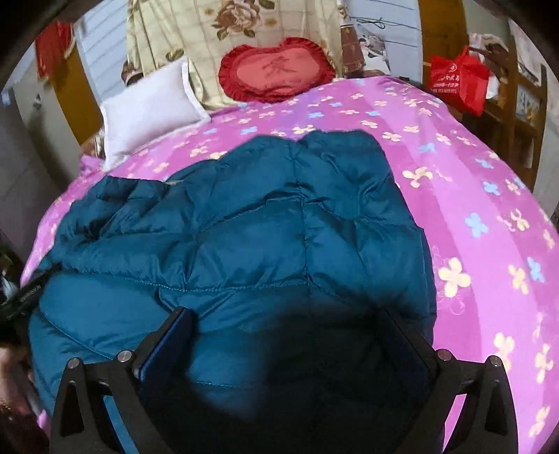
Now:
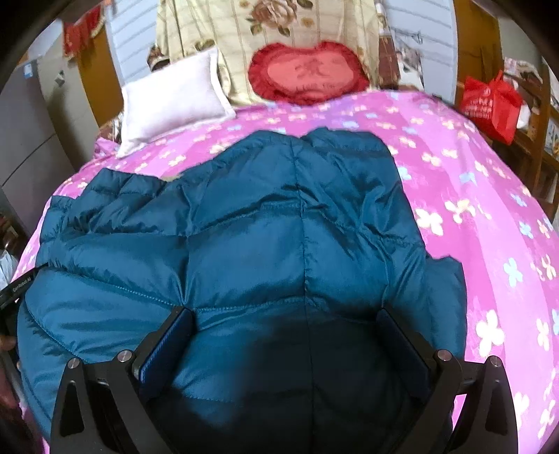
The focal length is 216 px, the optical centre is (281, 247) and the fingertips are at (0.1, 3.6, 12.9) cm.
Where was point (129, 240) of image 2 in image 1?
[138, 242]
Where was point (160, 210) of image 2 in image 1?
[167, 212]
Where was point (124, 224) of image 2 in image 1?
[134, 228]
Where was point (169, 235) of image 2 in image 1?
[176, 234]
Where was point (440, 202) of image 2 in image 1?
[398, 172]
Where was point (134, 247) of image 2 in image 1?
[143, 247]
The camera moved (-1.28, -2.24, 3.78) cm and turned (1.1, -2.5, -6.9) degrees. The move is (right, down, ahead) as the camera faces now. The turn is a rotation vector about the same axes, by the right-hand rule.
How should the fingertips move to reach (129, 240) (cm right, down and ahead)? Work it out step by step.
Same point in image 1: (138, 242)
Lens distortion: too large to triangulate
Depth ≈ 14.1 cm
Right of the camera ≈ -12.1 cm
Down from the camera ≈ -0.5 cm
From the fingertips = (right, down, depth) − fingertips = (-12.1, -0.5, 14.1) − (0.1, 3.6, 12.9) = (-12.2, -4.1, 1.2) cm
Would closing now pinch that exact spot? no
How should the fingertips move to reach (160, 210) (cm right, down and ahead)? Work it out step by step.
Same point in image 1: (167, 212)
Lens distortion: too large to triangulate
Depth ≈ 16.1 cm
Right of the camera ≈ -10.2 cm
Down from the camera ≈ -3.1 cm
From the fingertips = (right, down, depth) − fingertips = (-10.2, -3.1, 16.1) − (0.1, 3.6, 12.9) = (-10.3, -6.7, 3.2) cm
Would closing now pinch that exact spot? no
